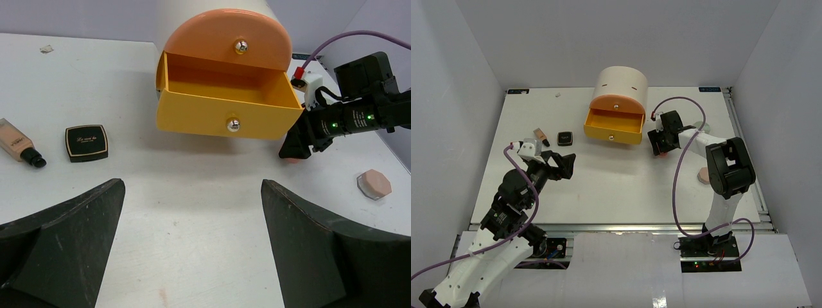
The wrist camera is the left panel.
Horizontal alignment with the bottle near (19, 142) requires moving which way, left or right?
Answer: left
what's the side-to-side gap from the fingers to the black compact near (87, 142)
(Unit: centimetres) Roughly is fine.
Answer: 19 left
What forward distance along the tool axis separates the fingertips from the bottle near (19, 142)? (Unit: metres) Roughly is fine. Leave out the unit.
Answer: 0.18
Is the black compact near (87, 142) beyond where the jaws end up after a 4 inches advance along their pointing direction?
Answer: Yes.
